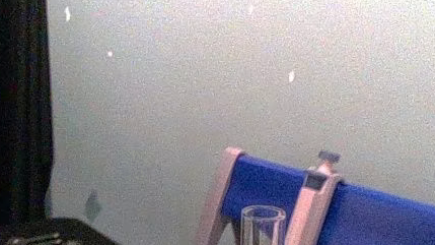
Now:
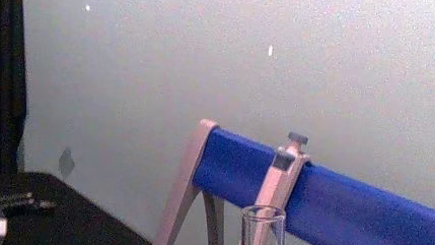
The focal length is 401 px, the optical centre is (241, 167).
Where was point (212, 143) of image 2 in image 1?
[239, 171]
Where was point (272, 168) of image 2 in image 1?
[303, 189]
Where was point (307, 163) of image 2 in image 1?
[341, 182]
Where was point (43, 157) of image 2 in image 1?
[69, 202]
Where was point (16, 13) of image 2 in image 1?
[43, 65]
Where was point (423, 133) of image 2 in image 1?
out of view
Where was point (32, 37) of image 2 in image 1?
[59, 86]
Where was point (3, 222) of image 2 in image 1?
out of view
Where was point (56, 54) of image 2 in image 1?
[81, 100]
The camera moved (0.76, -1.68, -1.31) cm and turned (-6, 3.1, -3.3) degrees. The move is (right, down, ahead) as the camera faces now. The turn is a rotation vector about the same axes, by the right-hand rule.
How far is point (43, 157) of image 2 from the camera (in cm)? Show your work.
In image 1: (69, 202)
Lens distortion: small
Without the rotation = (69, 202) rotated by (6, -3.1, 3.3) degrees = (43, 149)
Parallax in y = 149 − 157 = -8 px, too small to triangulate
Depth by eye ≈ 93.9 cm
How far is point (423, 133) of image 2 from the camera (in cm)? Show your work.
In image 1: out of view, so can't triangulate
Depth by eye ≈ 40.8 cm
